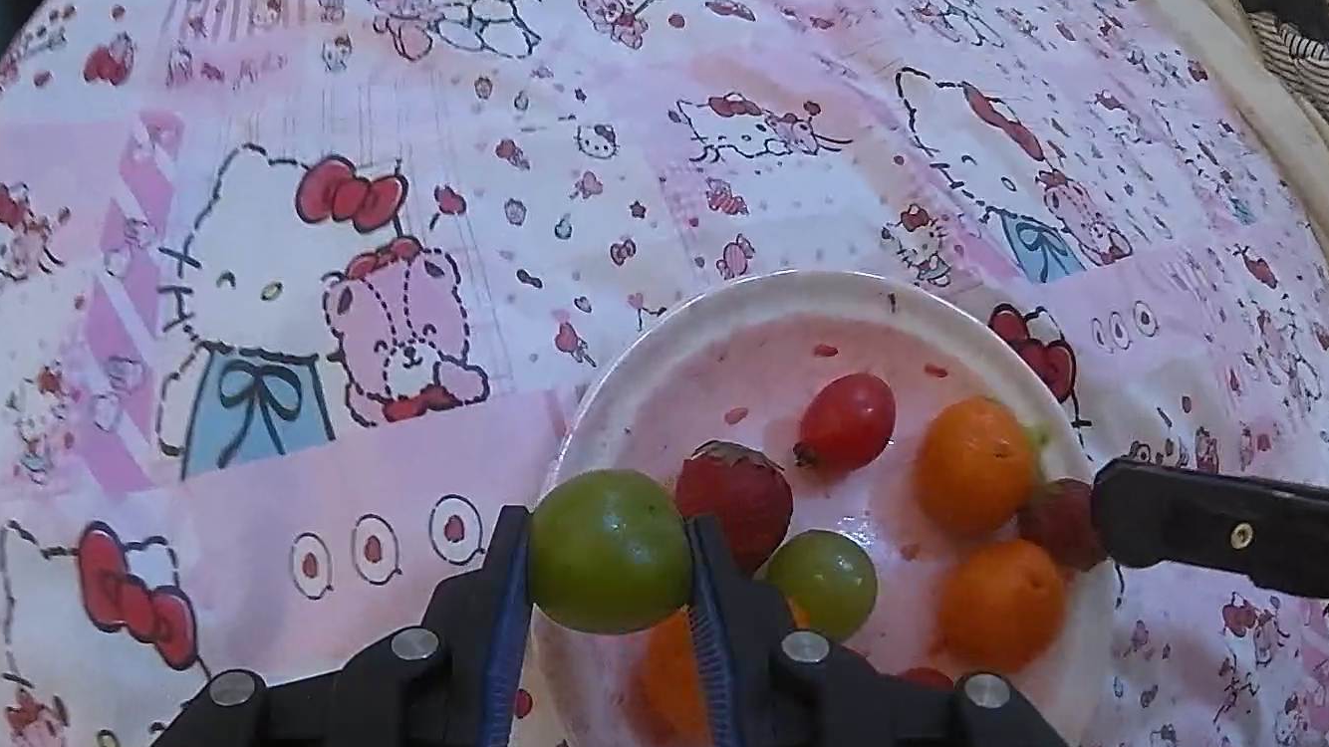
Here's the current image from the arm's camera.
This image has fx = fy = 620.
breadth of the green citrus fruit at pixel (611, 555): 28 mm
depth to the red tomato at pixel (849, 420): 178 mm
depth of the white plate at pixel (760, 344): 193 mm
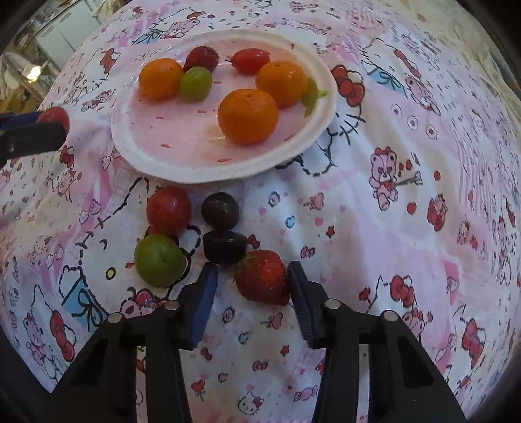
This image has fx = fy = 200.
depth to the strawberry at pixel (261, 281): 102 mm
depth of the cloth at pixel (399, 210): 123 mm
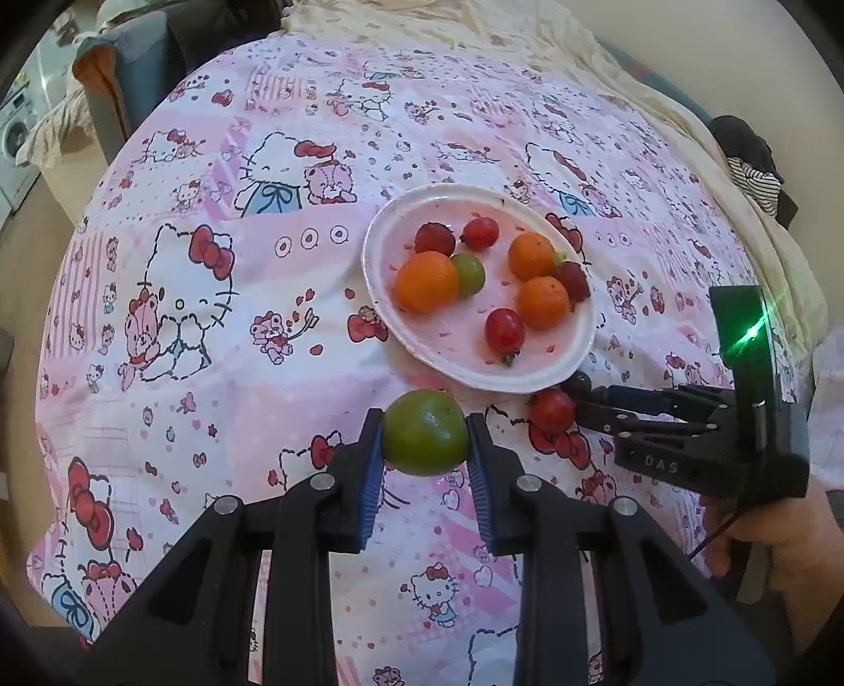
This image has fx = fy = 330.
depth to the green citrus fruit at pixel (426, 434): 100 mm
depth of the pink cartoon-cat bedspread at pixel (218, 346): 182 mm
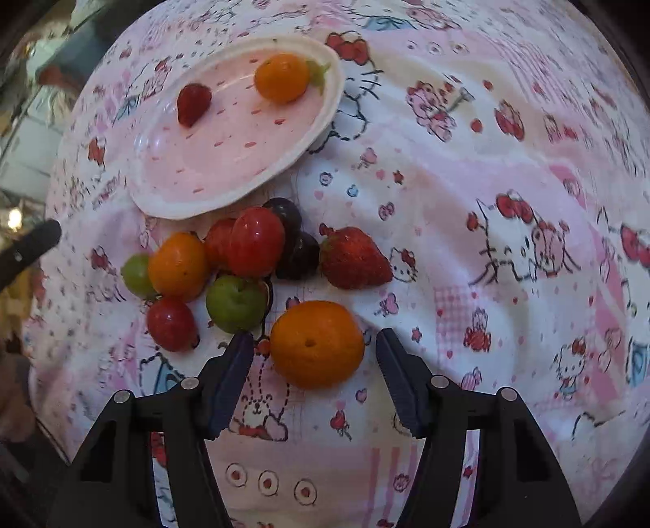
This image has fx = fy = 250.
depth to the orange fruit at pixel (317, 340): 97 mm
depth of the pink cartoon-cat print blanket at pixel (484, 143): 120 mm
